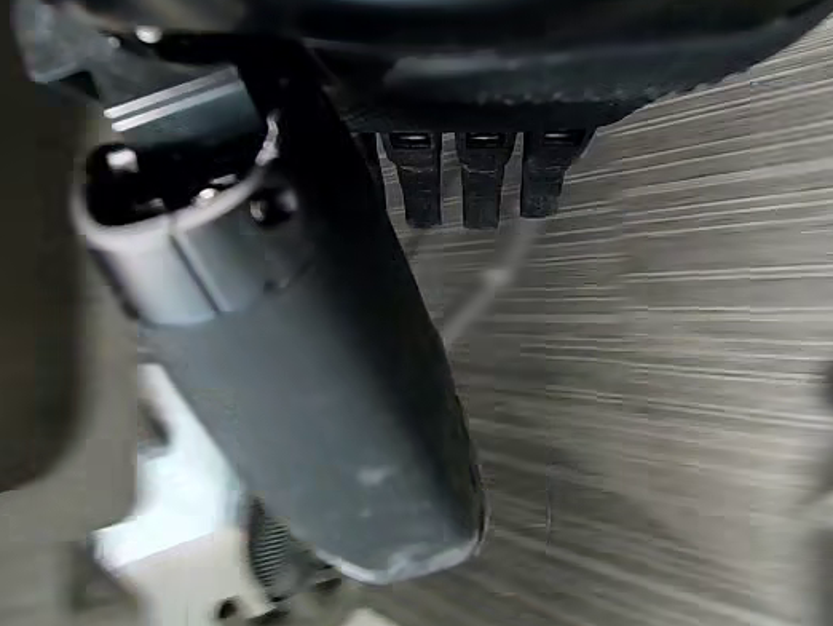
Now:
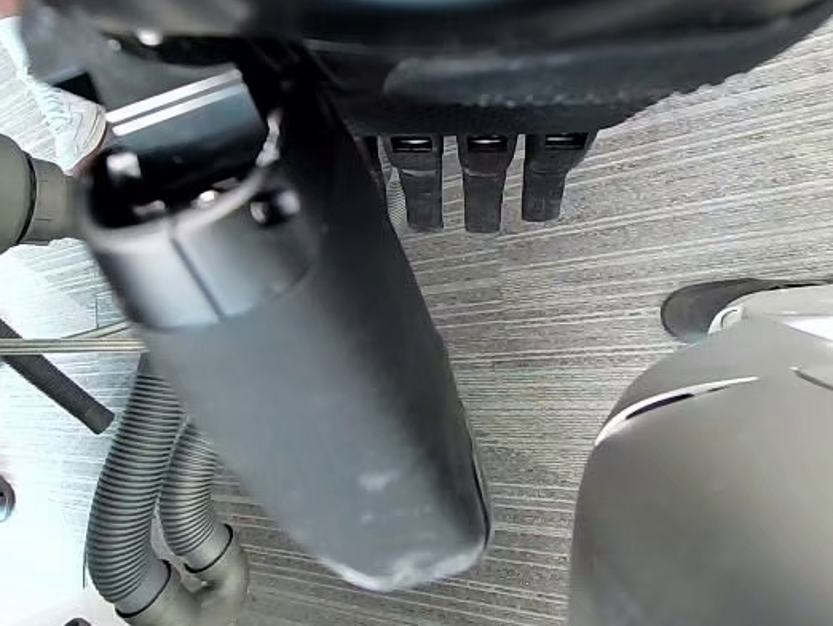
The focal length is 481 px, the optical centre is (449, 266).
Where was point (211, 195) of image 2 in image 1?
on the gripper
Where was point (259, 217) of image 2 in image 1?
on the gripper
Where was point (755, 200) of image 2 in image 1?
out of view
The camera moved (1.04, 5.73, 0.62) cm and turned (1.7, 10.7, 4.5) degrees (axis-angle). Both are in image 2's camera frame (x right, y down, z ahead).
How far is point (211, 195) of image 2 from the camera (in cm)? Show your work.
In image 1: it moves with the camera, so can't triangulate
Estimated depth ~ 4.7 cm
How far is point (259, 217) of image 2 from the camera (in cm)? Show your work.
In image 1: it moves with the camera, so can't triangulate
Estimated depth ~ 4.8 cm
